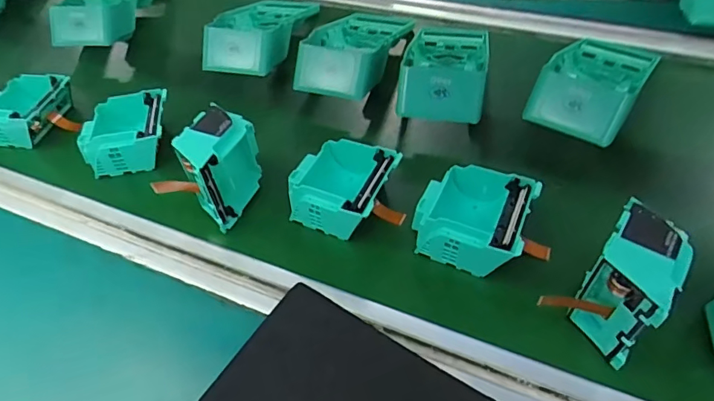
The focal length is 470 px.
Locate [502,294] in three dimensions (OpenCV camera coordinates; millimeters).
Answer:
(107, 69, 344)

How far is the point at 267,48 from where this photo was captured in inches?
19.70

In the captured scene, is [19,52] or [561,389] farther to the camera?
[19,52]

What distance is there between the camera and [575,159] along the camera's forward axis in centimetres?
39.7

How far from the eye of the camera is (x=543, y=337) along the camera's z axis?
329 mm

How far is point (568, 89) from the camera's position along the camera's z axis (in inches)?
16.13

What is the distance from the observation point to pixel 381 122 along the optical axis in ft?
1.602

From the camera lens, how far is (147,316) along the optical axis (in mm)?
340

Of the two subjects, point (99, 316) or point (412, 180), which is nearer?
point (99, 316)

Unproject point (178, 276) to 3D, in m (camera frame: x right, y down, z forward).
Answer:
(-0.135, 0.057, 0.355)

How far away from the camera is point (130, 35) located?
60.7 cm

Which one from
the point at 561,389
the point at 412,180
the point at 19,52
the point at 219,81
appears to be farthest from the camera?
the point at 19,52

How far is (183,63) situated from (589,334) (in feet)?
1.663

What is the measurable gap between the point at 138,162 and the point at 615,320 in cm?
40.2

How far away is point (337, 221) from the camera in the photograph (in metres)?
0.358

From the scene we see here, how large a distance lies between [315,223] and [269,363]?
11.9 cm

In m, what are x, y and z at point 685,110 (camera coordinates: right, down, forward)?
(0.345, -0.095, 0.493)

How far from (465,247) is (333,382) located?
0.126m

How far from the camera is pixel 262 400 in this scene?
0.281 metres

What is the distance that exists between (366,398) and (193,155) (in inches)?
8.10

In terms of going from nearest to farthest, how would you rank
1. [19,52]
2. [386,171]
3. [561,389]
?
[561,389], [386,171], [19,52]

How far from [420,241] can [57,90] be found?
0.403m

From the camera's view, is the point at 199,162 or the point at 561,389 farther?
the point at 199,162
